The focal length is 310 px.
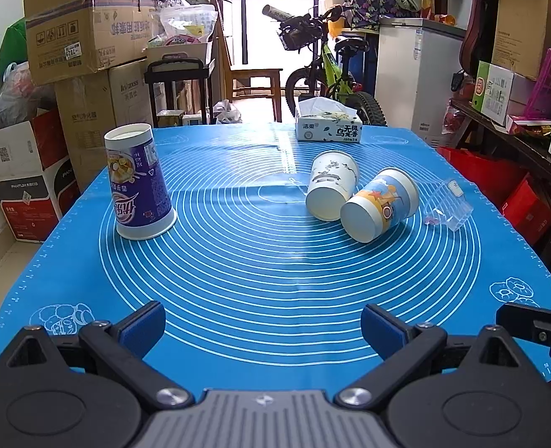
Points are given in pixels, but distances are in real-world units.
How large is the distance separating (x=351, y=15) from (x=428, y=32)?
0.82m

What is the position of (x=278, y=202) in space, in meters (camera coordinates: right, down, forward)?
(0.005, -0.030, 0.425)

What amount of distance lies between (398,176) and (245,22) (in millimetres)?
3059

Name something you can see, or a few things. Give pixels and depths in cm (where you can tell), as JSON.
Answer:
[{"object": "clear plastic cup", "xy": [447, 207]}, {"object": "tissue box", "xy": [328, 127], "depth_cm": 60.3}, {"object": "tall purple cup", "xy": [137, 182], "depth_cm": 32.0}, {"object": "blue mat", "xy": [265, 276], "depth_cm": 30.8}]

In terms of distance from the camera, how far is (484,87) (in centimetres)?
94.1

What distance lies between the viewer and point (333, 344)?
241mm

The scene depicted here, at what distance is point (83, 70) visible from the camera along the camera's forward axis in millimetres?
669

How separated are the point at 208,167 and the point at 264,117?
68.33 inches

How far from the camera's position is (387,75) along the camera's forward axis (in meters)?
1.70

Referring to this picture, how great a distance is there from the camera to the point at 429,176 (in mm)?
509

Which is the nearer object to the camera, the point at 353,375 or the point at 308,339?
the point at 353,375

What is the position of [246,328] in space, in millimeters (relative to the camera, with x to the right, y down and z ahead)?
(-24, 89, 254)

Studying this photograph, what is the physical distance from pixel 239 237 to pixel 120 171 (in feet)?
0.51

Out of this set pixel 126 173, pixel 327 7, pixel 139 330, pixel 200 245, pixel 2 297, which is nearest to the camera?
pixel 139 330

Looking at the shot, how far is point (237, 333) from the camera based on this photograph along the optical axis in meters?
0.25

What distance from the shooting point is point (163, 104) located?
1144mm

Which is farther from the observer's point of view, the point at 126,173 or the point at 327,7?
the point at 327,7

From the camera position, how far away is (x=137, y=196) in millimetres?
325
